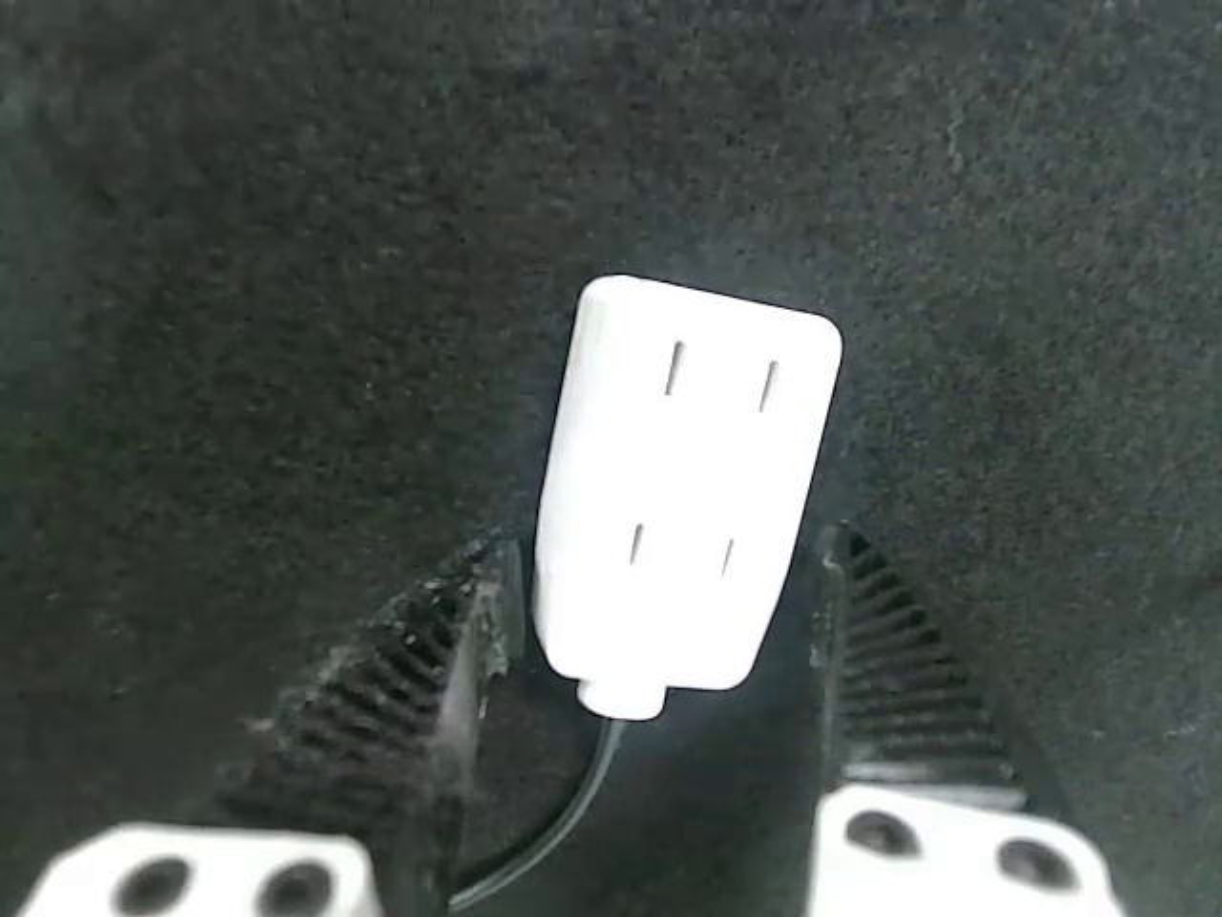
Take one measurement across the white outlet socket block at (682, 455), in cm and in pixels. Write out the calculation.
Actual size ≈ 5.5 cm
Endpoints: (626, 719), (717, 295)
Size in the image = sqrt((717 - 626)^2 + (719 - 295)^2) = 434 px
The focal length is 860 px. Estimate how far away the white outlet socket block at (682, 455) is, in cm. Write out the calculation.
Distance from the camera = focal length * actual size / size in the image = 860 * 5.5 / 434 = 10.9 cm
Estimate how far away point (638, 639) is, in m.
0.107
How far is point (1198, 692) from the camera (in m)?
0.141
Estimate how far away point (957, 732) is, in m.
0.087
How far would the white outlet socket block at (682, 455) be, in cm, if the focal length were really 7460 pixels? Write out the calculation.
Distance from the camera = focal length * actual size / size in the image = 7460 * 5.5 / 434 = 94.5 cm
